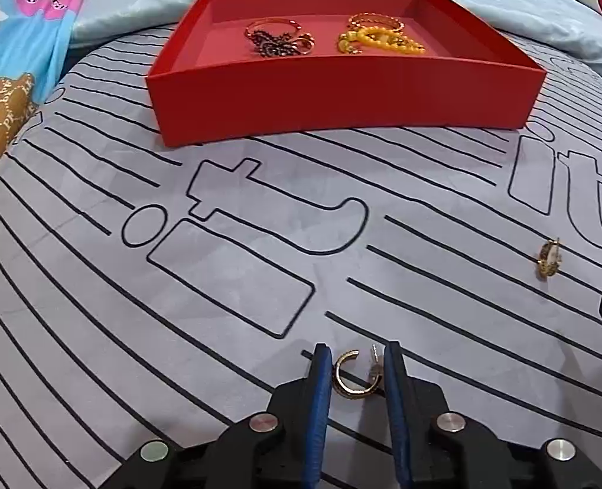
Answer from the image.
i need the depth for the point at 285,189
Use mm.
178 millimetres, roughly.
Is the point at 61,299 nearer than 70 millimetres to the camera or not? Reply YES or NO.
NO
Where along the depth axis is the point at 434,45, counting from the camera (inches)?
Depth: 11.7 inches.
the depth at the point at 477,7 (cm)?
The depth is 33.1 centimetres.
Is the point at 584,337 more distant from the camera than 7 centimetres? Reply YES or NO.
YES
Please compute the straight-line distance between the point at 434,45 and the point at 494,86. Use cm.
About 15.2 centimetres, straight-line.
